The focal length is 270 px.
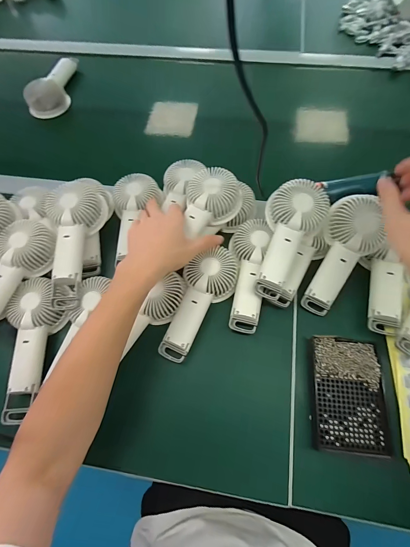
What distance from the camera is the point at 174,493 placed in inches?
16.00

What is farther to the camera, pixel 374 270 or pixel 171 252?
pixel 374 270

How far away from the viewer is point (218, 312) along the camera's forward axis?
42.4 cm

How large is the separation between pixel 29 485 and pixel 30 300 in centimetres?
23.3

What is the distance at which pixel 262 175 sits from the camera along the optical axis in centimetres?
98.1

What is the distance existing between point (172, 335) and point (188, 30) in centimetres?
138.8

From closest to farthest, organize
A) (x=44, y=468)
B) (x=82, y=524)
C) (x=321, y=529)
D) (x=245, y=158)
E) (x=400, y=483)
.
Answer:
(x=44, y=468), (x=400, y=483), (x=321, y=529), (x=82, y=524), (x=245, y=158)

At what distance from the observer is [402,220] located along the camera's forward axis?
29.0 cm

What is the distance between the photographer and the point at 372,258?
419 mm

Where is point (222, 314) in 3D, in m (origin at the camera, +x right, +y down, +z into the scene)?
(0.028, 0.064, 0.423)

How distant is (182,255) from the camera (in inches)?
13.44

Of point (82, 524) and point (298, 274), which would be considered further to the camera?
point (82, 524)

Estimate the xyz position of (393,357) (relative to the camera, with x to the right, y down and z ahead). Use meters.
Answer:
(0.266, 0.118, 0.382)

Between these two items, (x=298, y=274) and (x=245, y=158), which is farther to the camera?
(x=245, y=158)

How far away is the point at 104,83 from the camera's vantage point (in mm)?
689

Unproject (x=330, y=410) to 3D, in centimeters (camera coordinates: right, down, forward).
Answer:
(16.2, 17.7, 34.9)

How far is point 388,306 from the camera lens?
1.283 feet

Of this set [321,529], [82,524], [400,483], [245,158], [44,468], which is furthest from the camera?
[245,158]

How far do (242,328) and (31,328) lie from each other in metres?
0.304

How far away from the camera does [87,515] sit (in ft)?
1.593

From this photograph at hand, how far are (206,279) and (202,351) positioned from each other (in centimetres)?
11.4

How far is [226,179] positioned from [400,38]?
0.604 metres

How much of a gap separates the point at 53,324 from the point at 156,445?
0.230 meters
